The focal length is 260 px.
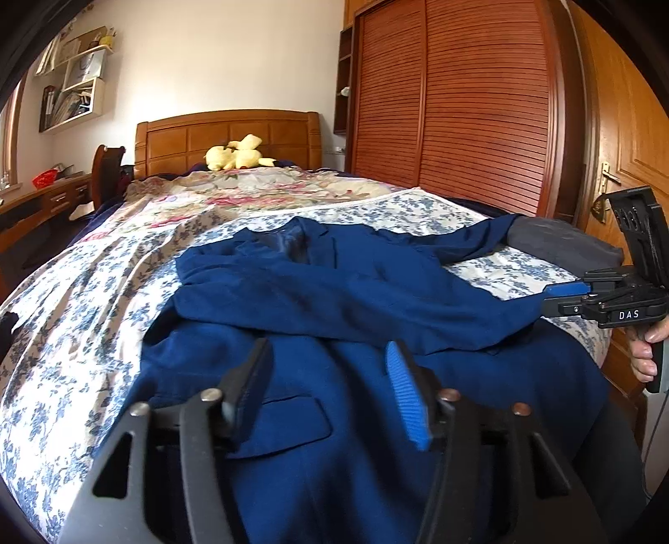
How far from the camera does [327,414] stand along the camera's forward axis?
0.16m

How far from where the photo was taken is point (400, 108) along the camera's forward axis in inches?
45.37

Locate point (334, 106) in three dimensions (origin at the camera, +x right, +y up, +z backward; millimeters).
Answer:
(14, 1465, -1832)

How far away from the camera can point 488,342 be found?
0.23 meters

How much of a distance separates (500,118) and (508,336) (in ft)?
3.04

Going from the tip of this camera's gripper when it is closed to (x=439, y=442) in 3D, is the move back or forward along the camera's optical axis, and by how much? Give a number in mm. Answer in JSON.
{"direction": "back", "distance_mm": 72}

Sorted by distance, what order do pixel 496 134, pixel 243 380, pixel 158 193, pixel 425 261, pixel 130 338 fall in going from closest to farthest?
pixel 243 380 < pixel 130 338 < pixel 425 261 < pixel 496 134 < pixel 158 193

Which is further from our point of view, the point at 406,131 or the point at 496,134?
the point at 406,131

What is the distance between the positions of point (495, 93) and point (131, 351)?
1.25m

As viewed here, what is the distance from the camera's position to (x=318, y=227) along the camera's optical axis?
56.1 cm

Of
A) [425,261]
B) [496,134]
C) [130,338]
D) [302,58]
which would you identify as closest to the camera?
[130,338]

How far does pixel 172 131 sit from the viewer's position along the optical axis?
132.0 cm

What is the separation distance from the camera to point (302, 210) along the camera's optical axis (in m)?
0.76

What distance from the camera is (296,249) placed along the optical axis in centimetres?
46.6

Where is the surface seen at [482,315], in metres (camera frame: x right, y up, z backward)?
(0.177, -0.044, -0.265)

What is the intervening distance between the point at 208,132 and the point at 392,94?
1.25 m

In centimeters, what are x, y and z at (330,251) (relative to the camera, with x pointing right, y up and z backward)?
(-0.3, 5.1, -48.3)

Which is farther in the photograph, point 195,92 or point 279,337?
point 195,92

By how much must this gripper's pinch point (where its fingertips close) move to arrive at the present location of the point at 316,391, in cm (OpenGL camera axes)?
(-1.2, -5.0, -4.8)

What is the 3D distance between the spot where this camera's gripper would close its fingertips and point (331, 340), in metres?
0.12

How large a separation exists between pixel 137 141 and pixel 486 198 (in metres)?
2.11

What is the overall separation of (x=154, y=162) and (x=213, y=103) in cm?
60.5

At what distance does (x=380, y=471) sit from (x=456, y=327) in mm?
185

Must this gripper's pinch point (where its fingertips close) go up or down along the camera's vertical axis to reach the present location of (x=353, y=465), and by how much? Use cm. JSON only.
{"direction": "down", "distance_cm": 7.5}

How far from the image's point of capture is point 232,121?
1501 millimetres

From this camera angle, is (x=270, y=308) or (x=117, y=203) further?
(x=117, y=203)

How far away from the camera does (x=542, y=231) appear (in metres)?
0.44
